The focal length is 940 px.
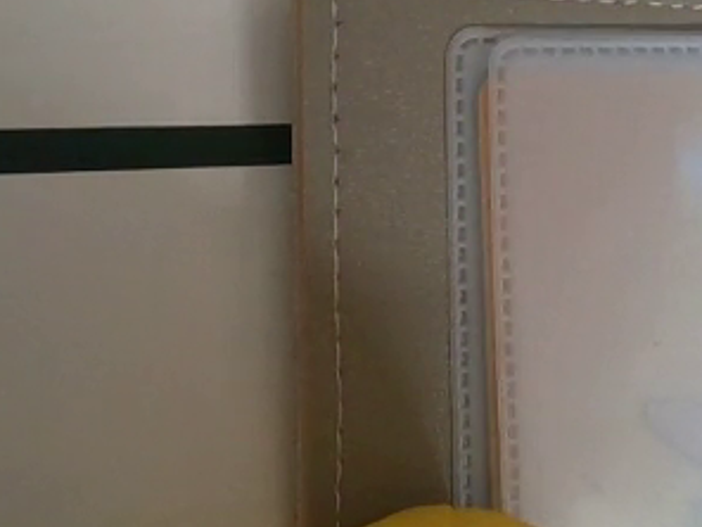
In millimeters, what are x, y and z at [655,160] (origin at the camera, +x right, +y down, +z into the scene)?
(32, -11, 96)

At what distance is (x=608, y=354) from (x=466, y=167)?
0.080ft

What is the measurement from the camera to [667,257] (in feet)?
0.317

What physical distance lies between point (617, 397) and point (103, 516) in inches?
2.02

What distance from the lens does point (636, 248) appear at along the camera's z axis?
0.096 metres

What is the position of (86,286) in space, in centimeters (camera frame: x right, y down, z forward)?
(-2.4, 0.2, 8.8)

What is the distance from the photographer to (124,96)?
3.48 inches

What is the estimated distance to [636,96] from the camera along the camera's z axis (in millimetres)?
96

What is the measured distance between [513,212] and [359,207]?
0.016 m

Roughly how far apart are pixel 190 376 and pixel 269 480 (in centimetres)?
1.3

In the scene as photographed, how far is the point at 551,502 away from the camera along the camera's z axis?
3.71 inches

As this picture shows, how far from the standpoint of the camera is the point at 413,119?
91 mm

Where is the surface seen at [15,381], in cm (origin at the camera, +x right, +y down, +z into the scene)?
(-2.9, 1.0, 8.6)

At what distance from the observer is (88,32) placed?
87mm

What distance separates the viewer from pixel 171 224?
0.090 m

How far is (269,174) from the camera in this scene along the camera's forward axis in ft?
0.304
